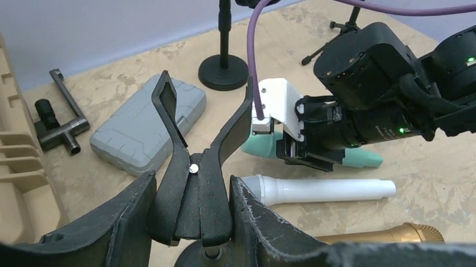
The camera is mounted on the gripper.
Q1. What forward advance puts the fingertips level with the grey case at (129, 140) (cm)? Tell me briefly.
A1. The grey case is 22.6 cm ahead.

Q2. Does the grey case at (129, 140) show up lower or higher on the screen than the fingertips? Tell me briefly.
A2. In the picture, the grey case at (129, 140) appears higher than the fingertips.

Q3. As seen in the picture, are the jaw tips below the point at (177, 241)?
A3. No.

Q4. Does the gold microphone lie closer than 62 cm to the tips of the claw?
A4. yes

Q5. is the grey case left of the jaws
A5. yes

